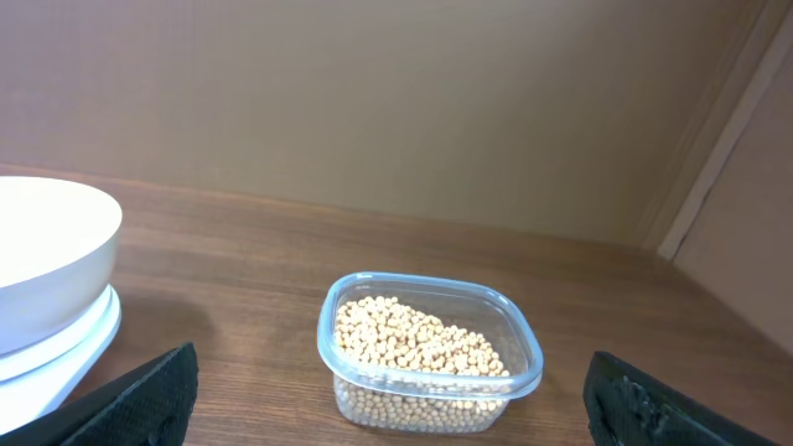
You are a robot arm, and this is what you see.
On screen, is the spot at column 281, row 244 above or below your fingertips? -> Above
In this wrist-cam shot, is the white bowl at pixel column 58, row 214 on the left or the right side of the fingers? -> left
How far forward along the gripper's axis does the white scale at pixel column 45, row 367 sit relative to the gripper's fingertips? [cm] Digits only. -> 12.3
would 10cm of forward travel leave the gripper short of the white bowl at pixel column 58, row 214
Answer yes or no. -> Yes
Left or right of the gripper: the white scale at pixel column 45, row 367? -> left
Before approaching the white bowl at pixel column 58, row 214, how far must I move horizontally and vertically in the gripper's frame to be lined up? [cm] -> 27.5 to the left, 5.9 down
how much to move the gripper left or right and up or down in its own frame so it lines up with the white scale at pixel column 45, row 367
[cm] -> 22.7 to the left, 12.3 down
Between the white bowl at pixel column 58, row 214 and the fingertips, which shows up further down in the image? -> The fingertips
